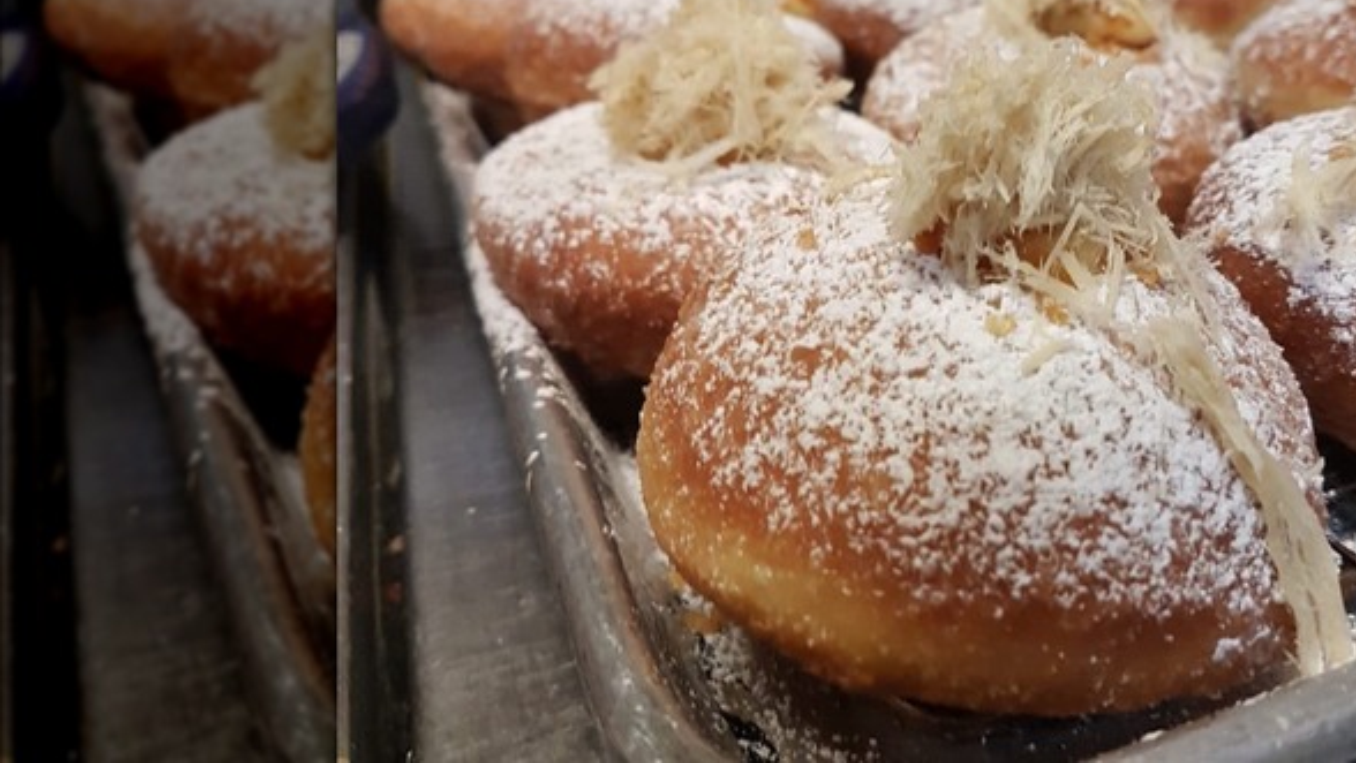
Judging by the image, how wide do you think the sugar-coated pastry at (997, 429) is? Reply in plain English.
Around 3.9 inches across.
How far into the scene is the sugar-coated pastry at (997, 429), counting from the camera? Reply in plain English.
Looks like 11.4 inches.
